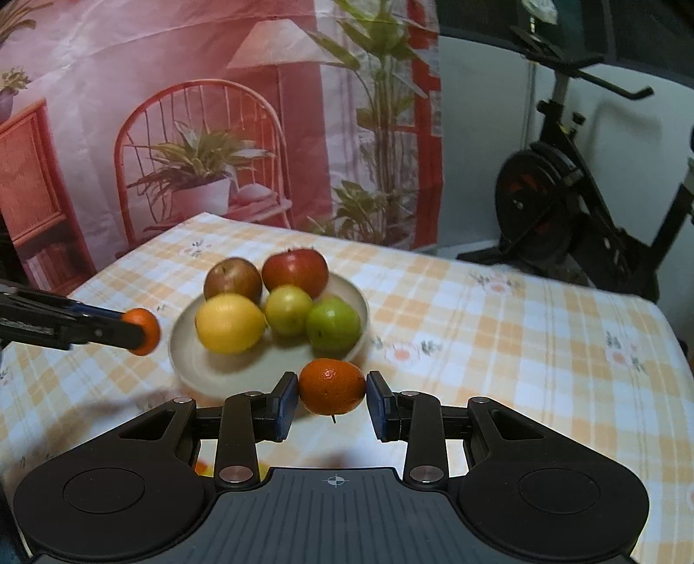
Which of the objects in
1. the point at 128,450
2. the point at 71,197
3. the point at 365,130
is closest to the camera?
the point at 128,450

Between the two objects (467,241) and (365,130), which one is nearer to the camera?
(365,130)

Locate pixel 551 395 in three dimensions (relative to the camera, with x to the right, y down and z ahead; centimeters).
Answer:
(18.8, 7.9, 22.2)

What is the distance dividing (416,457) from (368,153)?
878 millimetres

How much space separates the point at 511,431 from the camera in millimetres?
74

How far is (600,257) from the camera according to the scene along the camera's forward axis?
2.608 ft

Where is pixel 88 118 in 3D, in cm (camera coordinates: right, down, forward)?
(-53.1, -40.3, 46.7)

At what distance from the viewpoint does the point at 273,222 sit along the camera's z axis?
813mm

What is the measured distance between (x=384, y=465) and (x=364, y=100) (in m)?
0.83

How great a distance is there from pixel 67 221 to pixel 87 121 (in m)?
0.24

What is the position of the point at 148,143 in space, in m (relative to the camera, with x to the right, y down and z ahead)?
(-0.405, -0.354, 0.571)

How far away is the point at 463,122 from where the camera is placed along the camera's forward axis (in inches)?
44.82

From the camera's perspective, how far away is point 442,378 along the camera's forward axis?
0.26m

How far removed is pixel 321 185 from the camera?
0.82m

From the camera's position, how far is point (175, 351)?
0.922 feet

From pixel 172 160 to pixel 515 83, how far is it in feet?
4.79

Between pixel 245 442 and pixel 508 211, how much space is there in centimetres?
144.7

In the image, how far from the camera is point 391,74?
0.71 metres

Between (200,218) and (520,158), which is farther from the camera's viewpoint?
(520,158)

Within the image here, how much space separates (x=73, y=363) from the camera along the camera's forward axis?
11.87 inches

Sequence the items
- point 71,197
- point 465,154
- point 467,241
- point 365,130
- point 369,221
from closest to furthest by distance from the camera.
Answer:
point 71,197 → point 365,130 → point 369,221 → point 465,154 → point 467,241

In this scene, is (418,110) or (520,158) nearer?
(418,110)

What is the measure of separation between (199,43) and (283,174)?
1.312 ft
